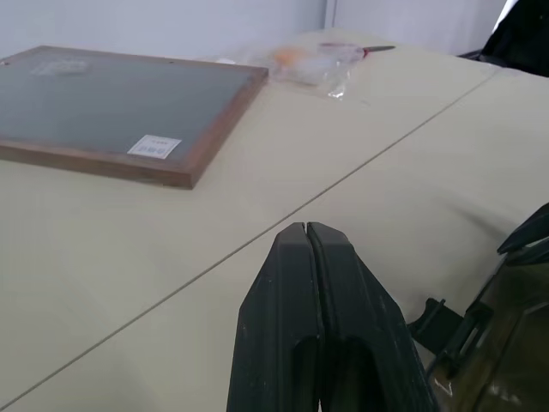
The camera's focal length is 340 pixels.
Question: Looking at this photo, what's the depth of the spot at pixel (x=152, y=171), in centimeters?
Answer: Roughly 29cm.

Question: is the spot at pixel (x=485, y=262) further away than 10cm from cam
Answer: Yep.

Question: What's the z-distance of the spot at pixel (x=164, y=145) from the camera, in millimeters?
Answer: Roughly 320mm.

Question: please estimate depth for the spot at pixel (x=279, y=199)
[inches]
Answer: Roughly 11in.

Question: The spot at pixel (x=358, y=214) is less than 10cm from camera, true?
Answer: Nope.

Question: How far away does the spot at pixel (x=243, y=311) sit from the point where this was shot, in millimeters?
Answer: Roughly 68mm.

